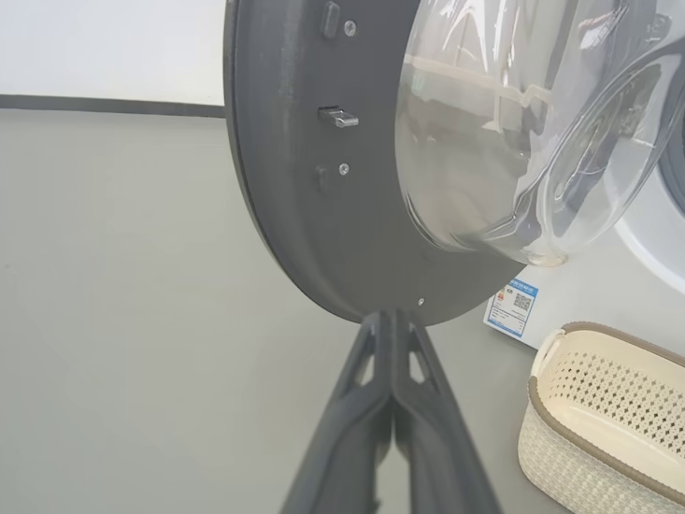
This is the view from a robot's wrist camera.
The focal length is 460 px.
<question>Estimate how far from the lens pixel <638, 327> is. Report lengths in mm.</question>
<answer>588 mm</answer>
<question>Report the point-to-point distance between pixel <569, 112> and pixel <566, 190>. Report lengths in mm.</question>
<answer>54 mm</answer>
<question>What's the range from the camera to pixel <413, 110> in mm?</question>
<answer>265 mm</answer>
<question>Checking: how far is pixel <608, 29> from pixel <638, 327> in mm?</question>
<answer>481 mm</answer>
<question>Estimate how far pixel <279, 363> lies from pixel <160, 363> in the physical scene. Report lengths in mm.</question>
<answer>176 mm</answer>
